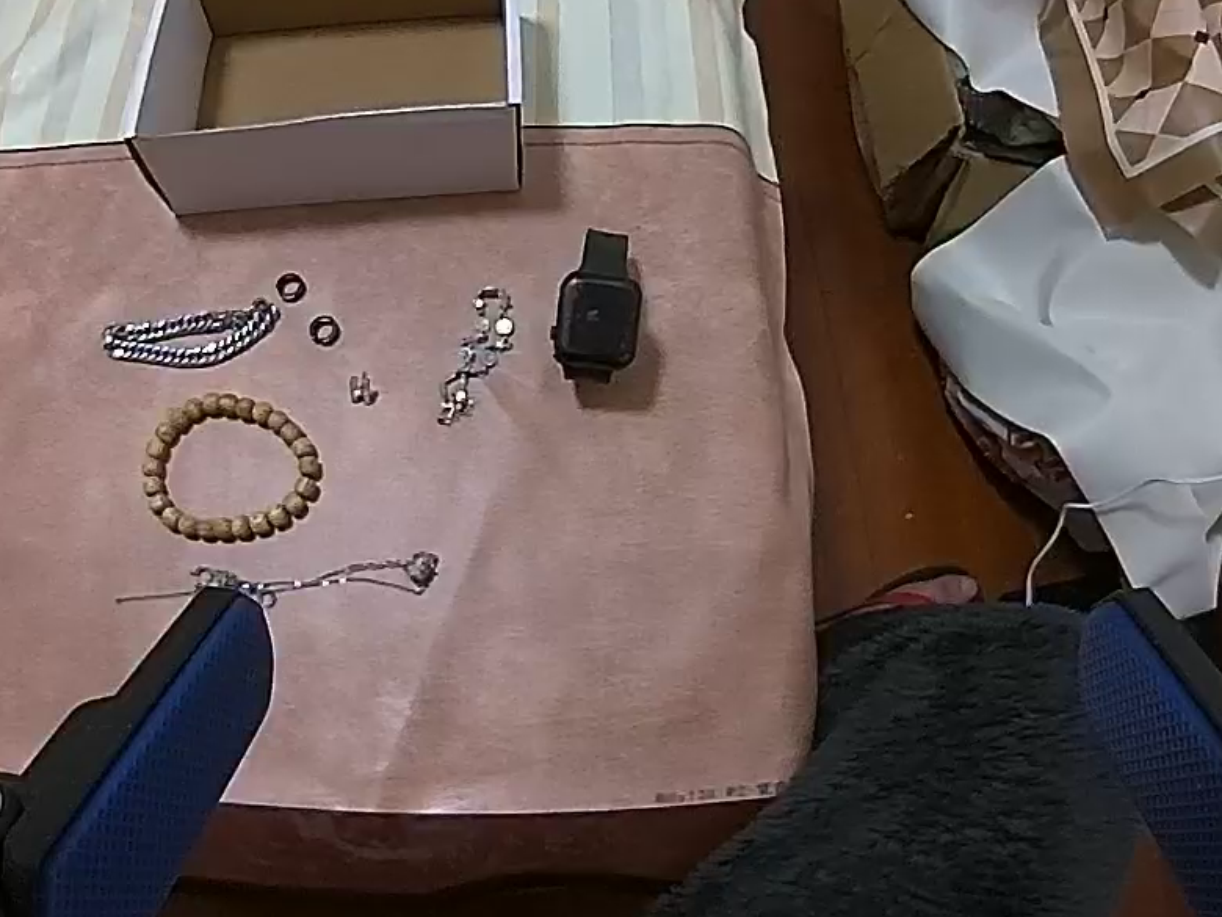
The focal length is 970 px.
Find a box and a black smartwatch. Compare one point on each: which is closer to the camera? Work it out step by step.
Box: pixel (321, 63), depth ≈ 48.7 cm
Black smartwatch: pixel (600, 297), depth ≈ 39.9 cm
Depths: 39.9 < 48.7
Closer: black smartwatch
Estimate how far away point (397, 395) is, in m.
0.421
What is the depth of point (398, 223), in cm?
45.6
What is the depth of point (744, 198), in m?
0.488
